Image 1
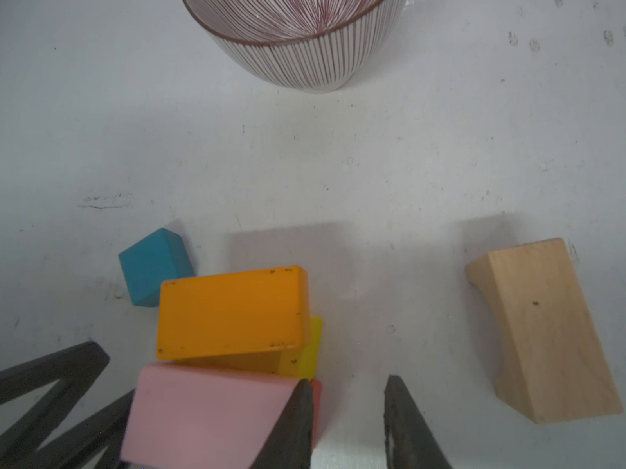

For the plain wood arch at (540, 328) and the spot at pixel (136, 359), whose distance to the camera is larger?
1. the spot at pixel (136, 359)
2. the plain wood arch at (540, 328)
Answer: 1
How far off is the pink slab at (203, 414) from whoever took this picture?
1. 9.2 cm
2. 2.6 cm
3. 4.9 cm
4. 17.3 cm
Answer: 1
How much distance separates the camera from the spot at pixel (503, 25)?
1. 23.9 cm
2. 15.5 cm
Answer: 2
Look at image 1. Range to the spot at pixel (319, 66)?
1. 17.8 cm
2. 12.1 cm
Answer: 2
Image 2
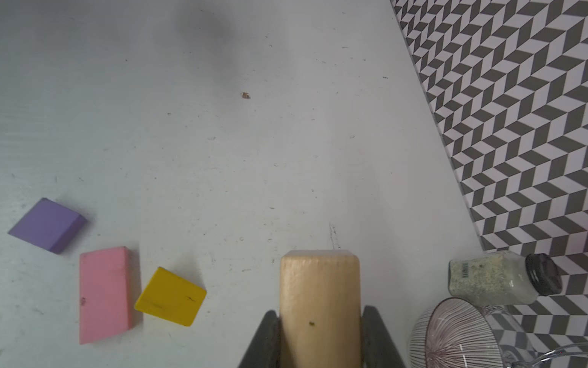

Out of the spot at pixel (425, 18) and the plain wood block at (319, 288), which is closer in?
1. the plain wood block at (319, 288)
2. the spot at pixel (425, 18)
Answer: 1
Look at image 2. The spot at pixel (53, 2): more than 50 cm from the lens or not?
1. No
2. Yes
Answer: 1
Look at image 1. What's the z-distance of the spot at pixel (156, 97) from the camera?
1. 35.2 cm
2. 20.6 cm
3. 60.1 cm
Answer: 2
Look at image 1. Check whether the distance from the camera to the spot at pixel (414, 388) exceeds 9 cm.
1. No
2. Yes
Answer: 2
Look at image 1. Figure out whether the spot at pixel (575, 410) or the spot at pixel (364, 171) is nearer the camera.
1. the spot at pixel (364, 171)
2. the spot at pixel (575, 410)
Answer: 2
